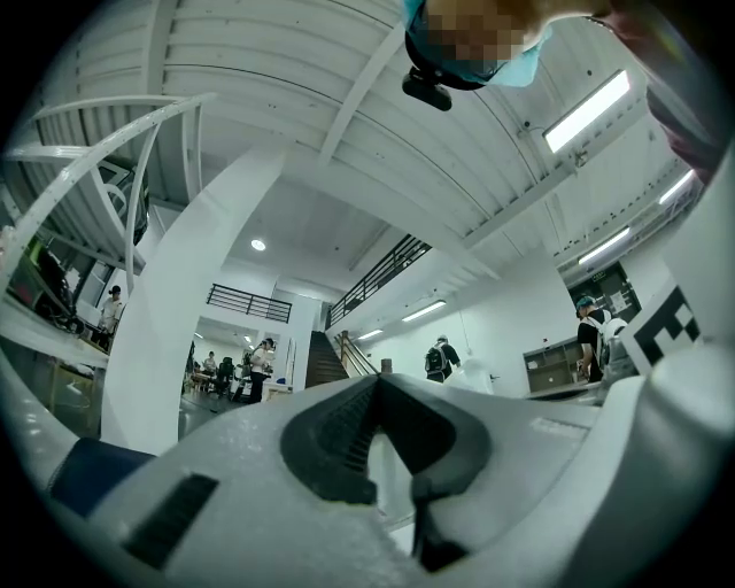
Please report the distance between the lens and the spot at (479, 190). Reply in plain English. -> Relative to the camera, the spot at (479, 190) sits at a depth of 1.59 metres.
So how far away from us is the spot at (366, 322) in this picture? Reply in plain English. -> The image puts the spot at (366, 322) at a depth of 4.69 metres.
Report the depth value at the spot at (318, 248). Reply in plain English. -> The distance from the camera to the spot at (318, 248) is 6.06 metres.
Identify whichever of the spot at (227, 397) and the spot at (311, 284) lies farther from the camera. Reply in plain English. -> Between the spot at (227, 397) and the spot at (311, 284), the one lying at greater depth is the spot at (311, 284).
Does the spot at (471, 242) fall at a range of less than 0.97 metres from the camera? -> No
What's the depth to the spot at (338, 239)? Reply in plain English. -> Relative to the camera, the spot at (338, 239) sits at a depth of 5.77 metres.
